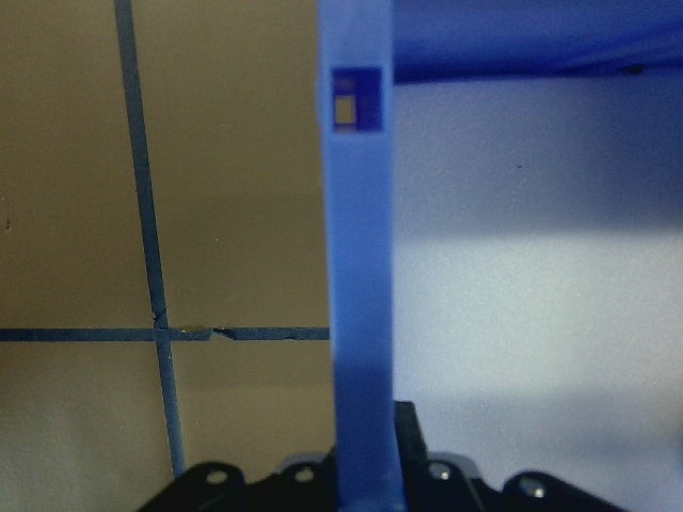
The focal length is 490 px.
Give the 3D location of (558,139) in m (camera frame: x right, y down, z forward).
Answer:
(0.119, -0.065, 0.276)

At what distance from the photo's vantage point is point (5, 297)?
0.35 meters

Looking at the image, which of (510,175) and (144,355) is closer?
(510,175)

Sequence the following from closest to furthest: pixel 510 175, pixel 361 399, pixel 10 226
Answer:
pixel 361 399 < pixel 510 175 < pixel 10 226

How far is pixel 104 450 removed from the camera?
38.7 centimetres

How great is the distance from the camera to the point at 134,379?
0.37 meters

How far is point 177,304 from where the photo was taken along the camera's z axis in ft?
1.16

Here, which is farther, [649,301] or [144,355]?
[144,355]

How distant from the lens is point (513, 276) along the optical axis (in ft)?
0.97

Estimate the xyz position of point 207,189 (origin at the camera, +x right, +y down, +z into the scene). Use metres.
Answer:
(-0.093, -0.044, 0.332)

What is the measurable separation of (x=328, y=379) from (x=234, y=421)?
0.267 feet

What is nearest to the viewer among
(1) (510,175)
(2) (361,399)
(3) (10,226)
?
(2) (361,399)

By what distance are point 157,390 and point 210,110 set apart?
0.21 metres

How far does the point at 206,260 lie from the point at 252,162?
7.7 centimetres

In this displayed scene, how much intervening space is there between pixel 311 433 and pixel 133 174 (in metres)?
0.23

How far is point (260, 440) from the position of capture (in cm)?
38.6

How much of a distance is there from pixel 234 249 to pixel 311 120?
0.10 m

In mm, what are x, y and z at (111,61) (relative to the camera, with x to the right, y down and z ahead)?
(-147, -122, 309)

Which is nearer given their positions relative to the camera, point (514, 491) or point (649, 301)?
point (514, 491)

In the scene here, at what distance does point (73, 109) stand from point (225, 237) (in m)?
0.13

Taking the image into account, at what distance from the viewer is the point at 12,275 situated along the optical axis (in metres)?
0.35

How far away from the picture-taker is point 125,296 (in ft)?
1.16

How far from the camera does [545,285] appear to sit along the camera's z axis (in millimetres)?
298
